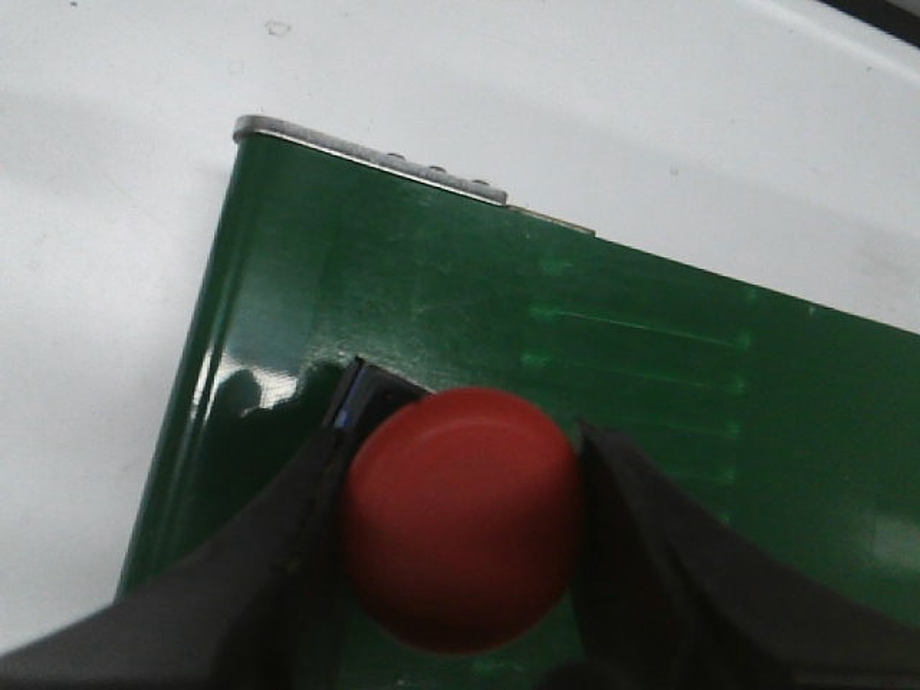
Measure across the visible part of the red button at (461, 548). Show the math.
Actual size ≈ 3.8 cm
Edges: (461, 388), (461, 651)
Size in pixels = 651 - 388 = 263 px
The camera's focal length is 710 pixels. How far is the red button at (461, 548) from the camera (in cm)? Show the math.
Distance = focal length * actual size / size in pixels = 710 * 3.8 / 263 = 10.3 cm
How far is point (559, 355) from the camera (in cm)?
22.3
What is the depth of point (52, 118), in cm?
24.8
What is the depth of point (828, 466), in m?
0.251
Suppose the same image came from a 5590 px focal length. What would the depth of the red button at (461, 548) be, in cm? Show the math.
Distance = focal length * actual size / size in pixels = 5590 * 3.8 / 263 = 80.8 cm
